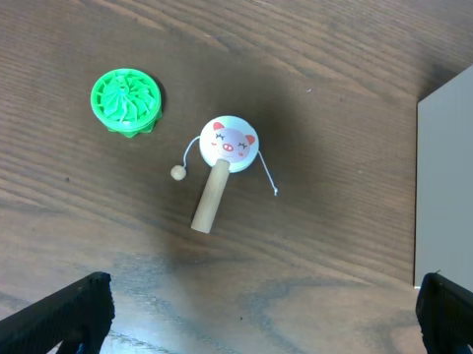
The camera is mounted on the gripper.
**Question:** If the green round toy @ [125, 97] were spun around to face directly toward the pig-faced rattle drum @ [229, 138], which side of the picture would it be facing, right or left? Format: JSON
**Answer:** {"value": "right"}

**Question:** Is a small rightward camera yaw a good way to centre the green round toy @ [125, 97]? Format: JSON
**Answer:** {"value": "no"}

